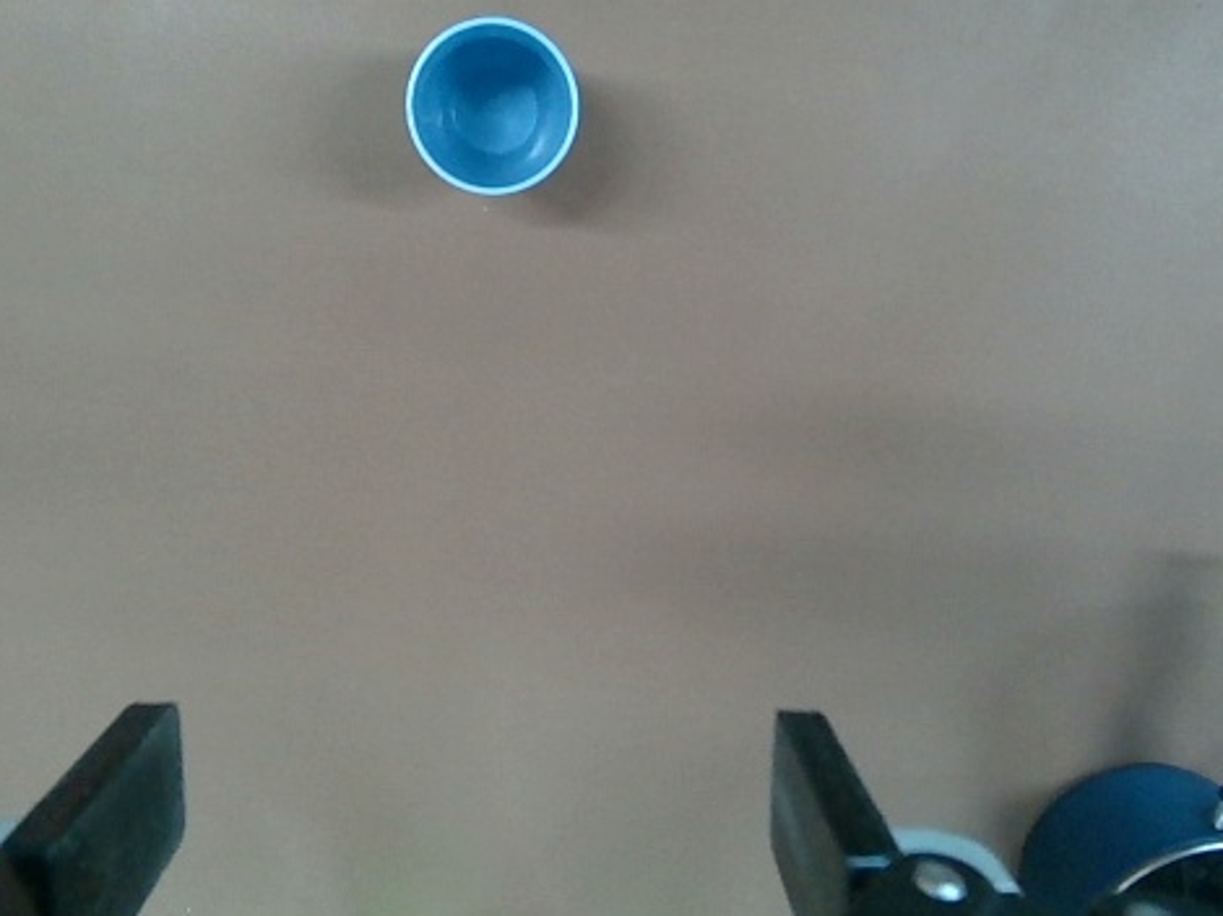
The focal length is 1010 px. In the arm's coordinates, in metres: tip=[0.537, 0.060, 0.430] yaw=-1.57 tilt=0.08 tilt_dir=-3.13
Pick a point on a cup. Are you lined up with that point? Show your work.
Cup: at (490, 84)
Where the gripper would land: (526, 322)
Error right in the image: about -0.017 m
Error up in the image: about 0.134 m
Image right, in the arm's axes = (cos(yaw), sin(yaw)) = (cos(-1.57), sin(-1.57)) = (0.001, -1.000)
Image up, in the arm's axes = (-sin(yaw), cos(yaw)) = (1.000, 0.001)
Move = error right * image right + error up * image up = -0.017 * (0.001, -1.000) + 0.134 * (1.000, 0.001) = (0.134, 0.017) m
Target = tip + move = (0.537, 0.060) + (0.134, 0.017) = (0.671, 0.077) m
Length of the move = sqrt(0.134^2 + 0.017^2) = 0.135 m
Lined up (within 0.02 m)? 0.135 >= 0.02, so no
